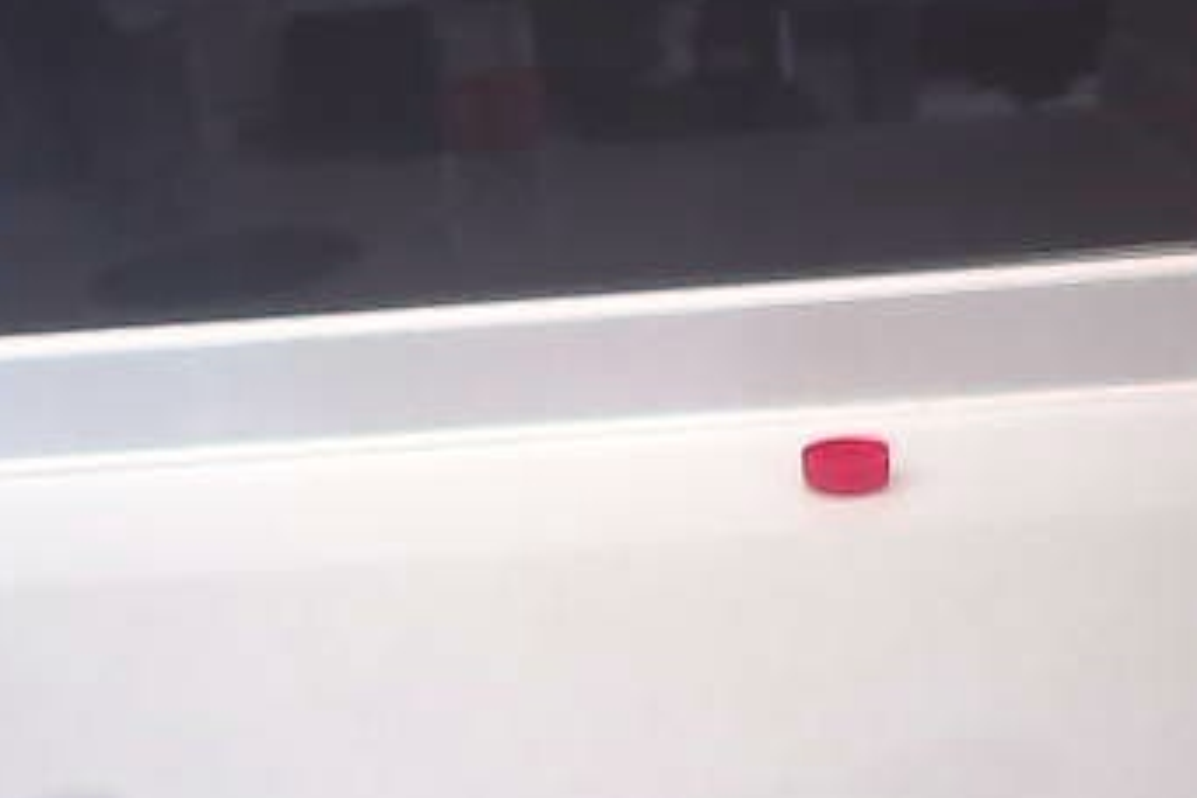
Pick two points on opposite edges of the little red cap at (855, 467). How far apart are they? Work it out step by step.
Actual span ≈ 3.3 cm
Endpoints: (803, 467), (890, 467)
Span in the image = 890 - 803 = 87 px
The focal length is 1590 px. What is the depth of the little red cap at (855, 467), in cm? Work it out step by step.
Depth = focal length * actual span / span in the image = 1590 * 3.3 / 87 = 60.3 cm
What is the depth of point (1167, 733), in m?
0.415
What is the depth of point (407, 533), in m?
0.594
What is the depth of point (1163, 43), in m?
0.654
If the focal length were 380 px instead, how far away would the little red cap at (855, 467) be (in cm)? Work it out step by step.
Depth = focal length * actual span / span in the image = 380 * 3.3 / 87 = 14.4 cm
